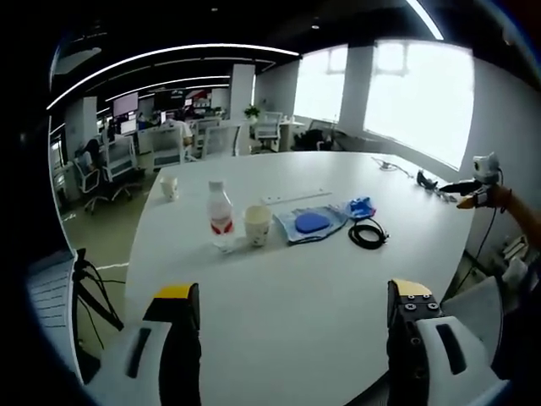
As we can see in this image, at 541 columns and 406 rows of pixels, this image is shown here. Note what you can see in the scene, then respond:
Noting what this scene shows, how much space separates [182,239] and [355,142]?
264.7 cm

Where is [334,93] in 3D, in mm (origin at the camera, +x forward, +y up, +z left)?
(3013, 2338, -939)

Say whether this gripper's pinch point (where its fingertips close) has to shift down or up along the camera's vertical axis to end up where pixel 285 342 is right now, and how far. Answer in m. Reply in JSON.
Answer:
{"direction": "down", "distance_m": 0.171}

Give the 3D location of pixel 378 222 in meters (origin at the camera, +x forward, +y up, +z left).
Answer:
(0.565, -0.050, -0.313)

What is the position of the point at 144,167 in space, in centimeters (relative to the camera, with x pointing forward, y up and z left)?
(256.7, 78.7, 279.1)

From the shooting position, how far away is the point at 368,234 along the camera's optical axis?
50.3 centimetres

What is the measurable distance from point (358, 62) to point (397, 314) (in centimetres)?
362.7

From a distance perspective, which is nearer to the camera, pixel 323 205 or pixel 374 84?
pixel 323 205

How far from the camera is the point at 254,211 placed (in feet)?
1.417

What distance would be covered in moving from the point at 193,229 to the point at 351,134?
294.4 centimetres

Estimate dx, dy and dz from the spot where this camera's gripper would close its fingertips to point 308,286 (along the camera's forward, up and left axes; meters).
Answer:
(0.219, -0.109, -0.044)

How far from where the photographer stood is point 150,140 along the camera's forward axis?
165.7 cm

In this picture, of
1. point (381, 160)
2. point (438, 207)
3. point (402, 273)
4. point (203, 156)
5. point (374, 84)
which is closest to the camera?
point (402, 273)

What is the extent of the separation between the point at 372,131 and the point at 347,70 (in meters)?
1.374

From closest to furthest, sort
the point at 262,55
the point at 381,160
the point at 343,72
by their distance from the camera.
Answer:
the point at 381,160, the point at 343,72, the point at 262,55

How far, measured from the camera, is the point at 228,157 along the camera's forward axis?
1.026 metres

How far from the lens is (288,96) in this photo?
421.5 centimetres

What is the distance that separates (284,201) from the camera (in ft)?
2.054

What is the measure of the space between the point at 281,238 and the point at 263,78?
663.8cm

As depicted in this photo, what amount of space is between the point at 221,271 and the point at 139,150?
5.411 metres

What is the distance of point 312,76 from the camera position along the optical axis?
3.354 metres

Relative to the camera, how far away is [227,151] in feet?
5.797

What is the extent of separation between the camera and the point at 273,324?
0.265 m

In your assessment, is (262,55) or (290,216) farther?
(262,55)

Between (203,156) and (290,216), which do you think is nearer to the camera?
(290,216)

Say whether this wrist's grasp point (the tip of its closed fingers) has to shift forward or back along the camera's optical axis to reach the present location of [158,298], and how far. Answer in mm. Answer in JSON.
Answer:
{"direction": "back", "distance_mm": 50}

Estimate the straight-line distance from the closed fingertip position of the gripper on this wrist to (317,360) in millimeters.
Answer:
218
